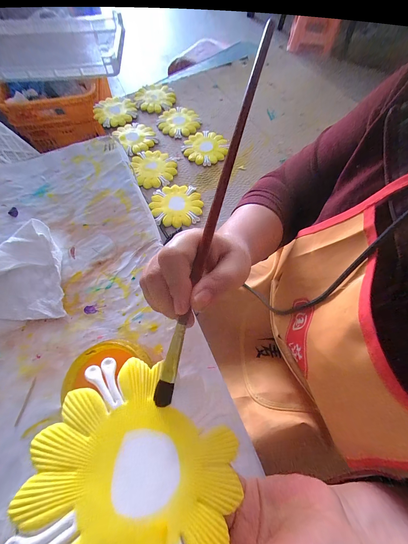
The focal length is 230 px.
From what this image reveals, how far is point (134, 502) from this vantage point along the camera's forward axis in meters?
0.127

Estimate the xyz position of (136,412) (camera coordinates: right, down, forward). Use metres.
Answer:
(-0.045, 0.094, 0.152)

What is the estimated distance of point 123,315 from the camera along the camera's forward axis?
32.6 centimetres

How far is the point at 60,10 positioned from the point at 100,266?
940 millimetres

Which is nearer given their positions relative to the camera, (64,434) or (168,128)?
(64,434)

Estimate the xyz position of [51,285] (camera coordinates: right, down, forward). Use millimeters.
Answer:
(-228, 19, 339)

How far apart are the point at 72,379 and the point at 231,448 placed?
0.150 metres

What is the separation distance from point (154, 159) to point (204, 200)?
0.631ft

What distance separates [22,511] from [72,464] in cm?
2.5

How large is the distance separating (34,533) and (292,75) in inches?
36.12

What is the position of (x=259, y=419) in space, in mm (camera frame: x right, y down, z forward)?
(83, 219, 336)

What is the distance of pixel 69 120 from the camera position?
2.926 feet

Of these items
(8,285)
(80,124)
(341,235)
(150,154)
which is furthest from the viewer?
(80,124)

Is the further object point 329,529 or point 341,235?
point 341,235

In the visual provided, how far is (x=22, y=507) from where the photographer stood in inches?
4.54

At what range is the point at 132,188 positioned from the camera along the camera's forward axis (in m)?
0.405

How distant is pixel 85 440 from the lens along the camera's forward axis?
137 mm

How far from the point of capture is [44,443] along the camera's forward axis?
13.2cm

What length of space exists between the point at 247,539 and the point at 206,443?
0.200ft

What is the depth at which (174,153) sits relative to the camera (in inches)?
24.66

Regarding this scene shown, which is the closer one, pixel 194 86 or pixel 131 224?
pixel 131 224

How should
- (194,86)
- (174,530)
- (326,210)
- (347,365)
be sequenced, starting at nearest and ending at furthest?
(174,530) < (347,365) < (326,210) < (194,86)

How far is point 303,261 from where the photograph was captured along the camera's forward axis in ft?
0.837
